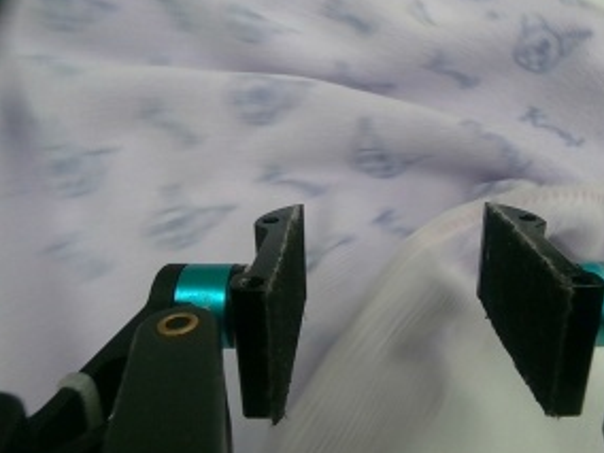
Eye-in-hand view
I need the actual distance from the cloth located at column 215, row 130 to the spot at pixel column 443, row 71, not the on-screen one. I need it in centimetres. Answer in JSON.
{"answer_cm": 10.4}
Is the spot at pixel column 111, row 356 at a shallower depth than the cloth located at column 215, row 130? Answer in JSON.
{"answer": true}
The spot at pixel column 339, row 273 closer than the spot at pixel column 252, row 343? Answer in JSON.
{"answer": false}
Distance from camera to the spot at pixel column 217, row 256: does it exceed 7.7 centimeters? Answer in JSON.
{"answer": true}
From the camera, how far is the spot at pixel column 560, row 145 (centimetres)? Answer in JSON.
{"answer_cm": 17.6}
